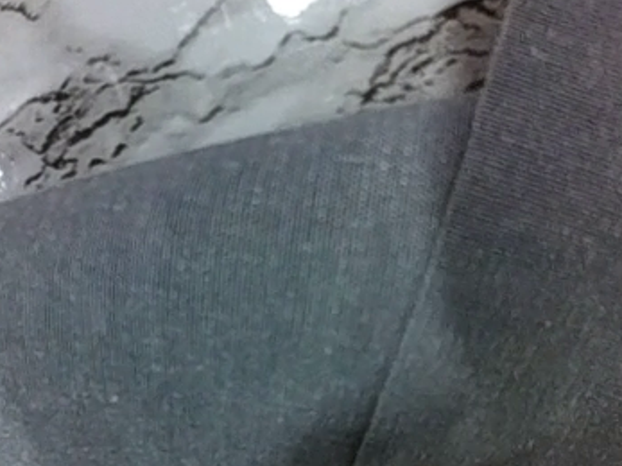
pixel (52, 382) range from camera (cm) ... 9
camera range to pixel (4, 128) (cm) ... 8
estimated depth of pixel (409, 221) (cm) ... 7
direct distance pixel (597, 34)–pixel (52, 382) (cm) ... 9
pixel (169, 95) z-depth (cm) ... 8
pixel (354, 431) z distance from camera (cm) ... 8
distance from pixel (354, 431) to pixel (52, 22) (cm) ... 7
